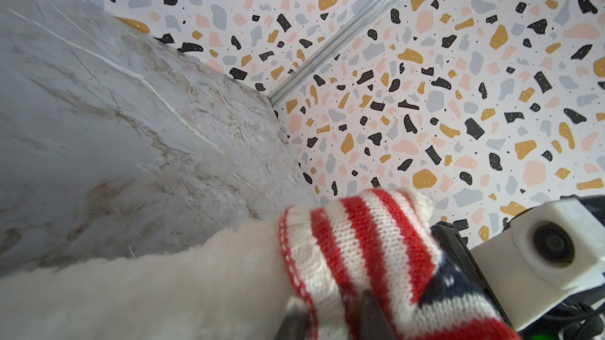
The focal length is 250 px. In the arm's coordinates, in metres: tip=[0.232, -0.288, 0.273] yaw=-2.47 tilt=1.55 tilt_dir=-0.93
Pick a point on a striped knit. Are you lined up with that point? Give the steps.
Striped knit: at (361, 244)
Where the gripper would land if it went straight down: below the image
Gap right in the image: about -0.011 m
Gap up in the image: about 0.009 m
Image right, in the arm's axes = (cos(yaw), sin(yaw)) = (cos(-2.47), sin(-2.47)) = (-0.783, -0.622)
Image up, in the arm's axes = (-sin(yaw), cos(yaw)) = (0.622, -0.783)
Move = gap right * image right + gap up * image up = -0.011 * (-0.783, -0.622) + 0.009 * (0.622, -0.783) = (0.014, 0.000) m
New position = tip + move = (0.232, -0.288) + (0.014, 0.000) = (0.246, -0.288) m
Distance to move = sqrt(0.014^2 + 0.000^2) = 0.014 m
Lined up (within 0.02 m)? 0.014 < 0.02, so yes
